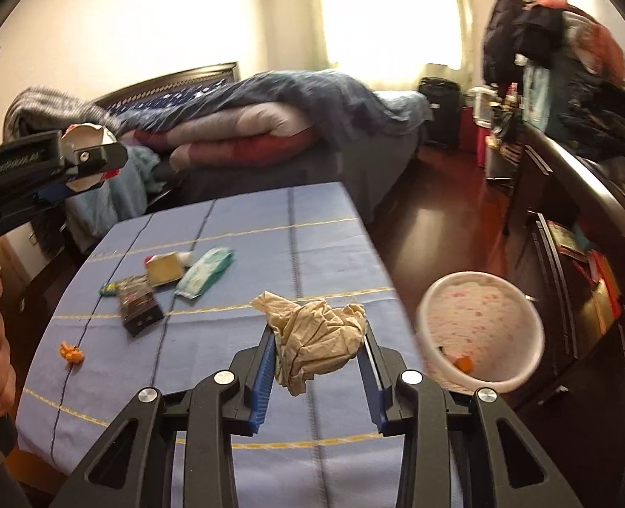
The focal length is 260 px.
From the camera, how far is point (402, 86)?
235.8 cm

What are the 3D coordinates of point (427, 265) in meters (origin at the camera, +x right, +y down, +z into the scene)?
(0.495, 0.047, 1.052)

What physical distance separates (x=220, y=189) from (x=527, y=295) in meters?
1.059

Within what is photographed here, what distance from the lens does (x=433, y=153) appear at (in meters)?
2.194

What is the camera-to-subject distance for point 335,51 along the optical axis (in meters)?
2.431

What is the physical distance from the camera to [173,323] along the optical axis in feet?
0.900

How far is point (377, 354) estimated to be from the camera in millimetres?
87

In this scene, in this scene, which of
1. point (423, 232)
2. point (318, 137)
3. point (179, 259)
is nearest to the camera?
point (179, 259)

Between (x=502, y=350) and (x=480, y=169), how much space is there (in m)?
2.106

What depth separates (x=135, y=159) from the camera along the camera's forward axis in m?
0.693

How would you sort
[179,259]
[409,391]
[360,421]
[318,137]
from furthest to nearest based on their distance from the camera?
[318,137] → [179,259] → [360,421] → [409,391]

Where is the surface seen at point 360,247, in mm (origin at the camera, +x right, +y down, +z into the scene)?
(65, -9, 353)

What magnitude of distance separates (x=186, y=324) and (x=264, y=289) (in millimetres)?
105

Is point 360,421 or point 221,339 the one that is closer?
point 360,421

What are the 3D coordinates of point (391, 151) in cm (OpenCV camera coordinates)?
(37.4, -49.1, 113.2)

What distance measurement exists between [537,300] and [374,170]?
76.2cm

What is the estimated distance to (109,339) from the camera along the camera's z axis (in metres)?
0.254

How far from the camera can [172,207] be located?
873 mm

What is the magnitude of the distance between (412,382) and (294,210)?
0.409 meters

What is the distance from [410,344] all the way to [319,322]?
16.7cm

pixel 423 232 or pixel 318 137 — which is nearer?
pixel 318 137

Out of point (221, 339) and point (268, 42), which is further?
point (268, 42)

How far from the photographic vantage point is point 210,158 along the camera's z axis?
27.58 inches
